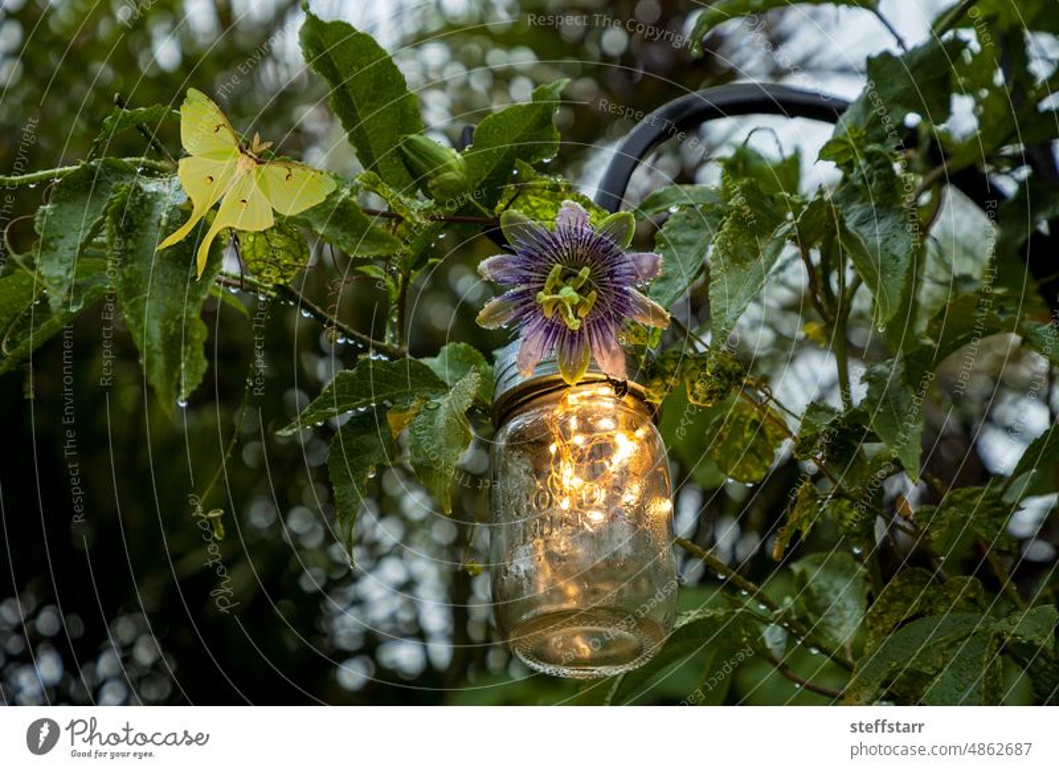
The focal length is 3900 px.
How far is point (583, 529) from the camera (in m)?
1.637
